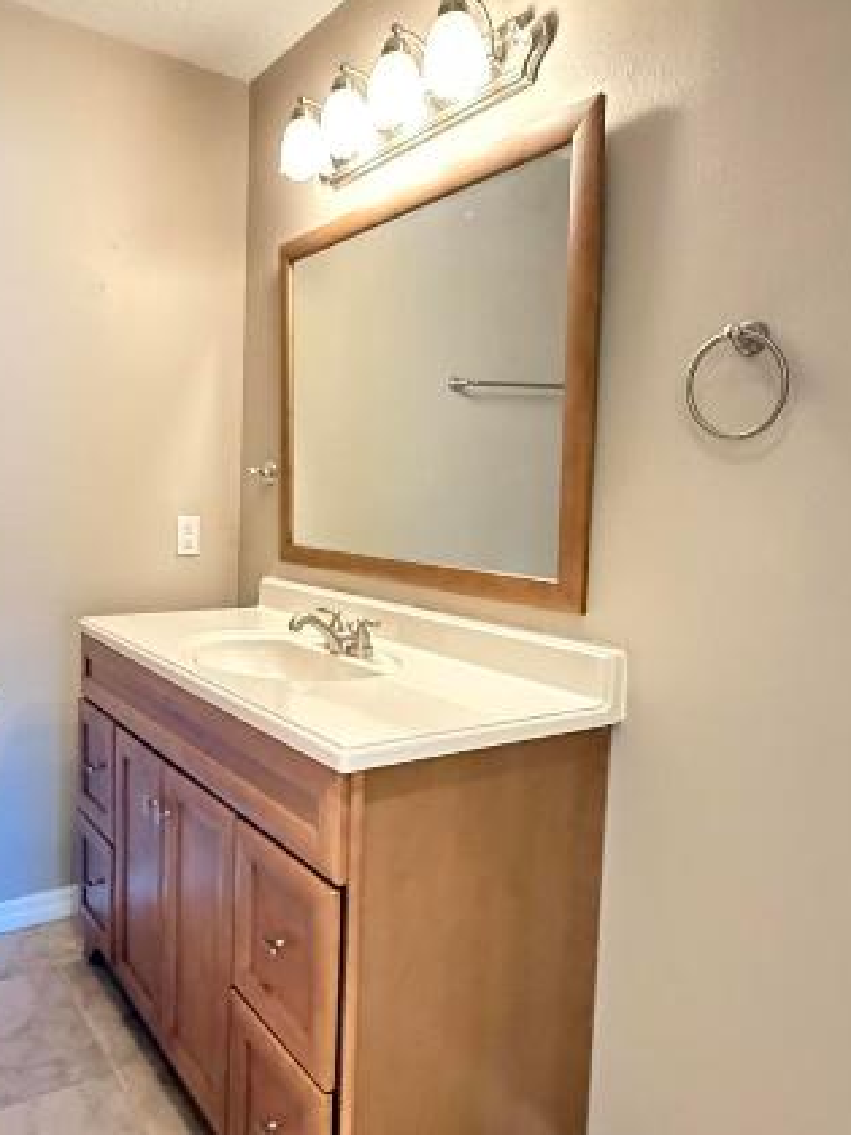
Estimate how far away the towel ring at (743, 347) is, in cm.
119.7
